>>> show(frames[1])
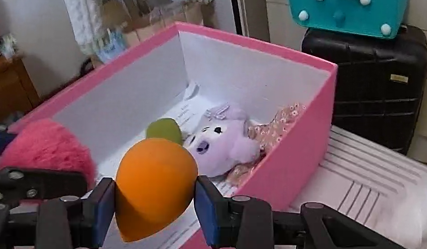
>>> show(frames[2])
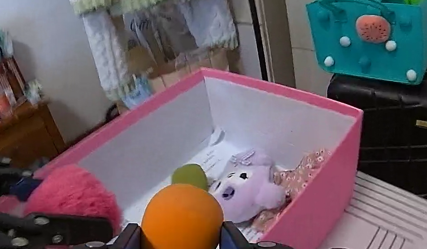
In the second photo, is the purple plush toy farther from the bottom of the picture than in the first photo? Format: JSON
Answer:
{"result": "no"}
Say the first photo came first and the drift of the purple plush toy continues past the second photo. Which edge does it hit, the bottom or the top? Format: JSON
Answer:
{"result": "the bottom"}
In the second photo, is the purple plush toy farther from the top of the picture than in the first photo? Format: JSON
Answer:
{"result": "yes"}
